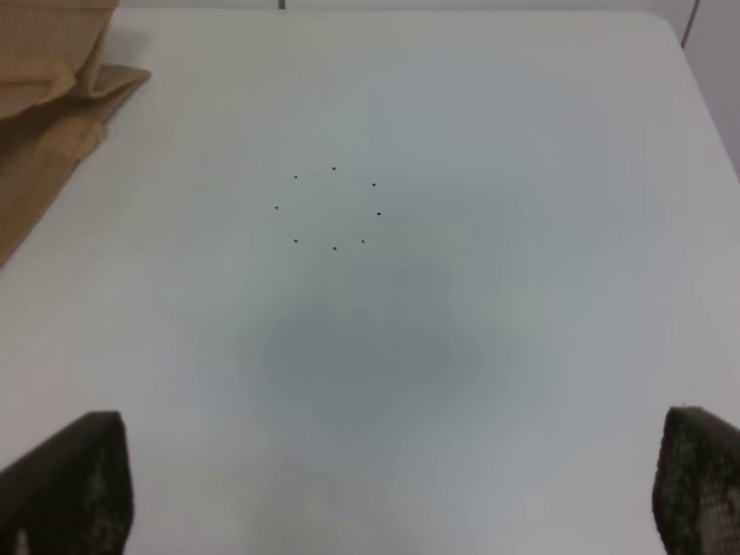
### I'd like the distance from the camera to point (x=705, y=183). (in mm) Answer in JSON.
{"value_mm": 540}

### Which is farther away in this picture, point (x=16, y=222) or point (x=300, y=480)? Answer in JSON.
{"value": "point (x=16, y=222)"}

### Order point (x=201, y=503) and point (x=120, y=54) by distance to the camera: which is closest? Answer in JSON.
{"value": "point (x=201, y=503)"}

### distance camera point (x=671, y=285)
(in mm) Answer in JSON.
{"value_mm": 471}

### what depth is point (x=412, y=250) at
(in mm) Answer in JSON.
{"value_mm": 488}

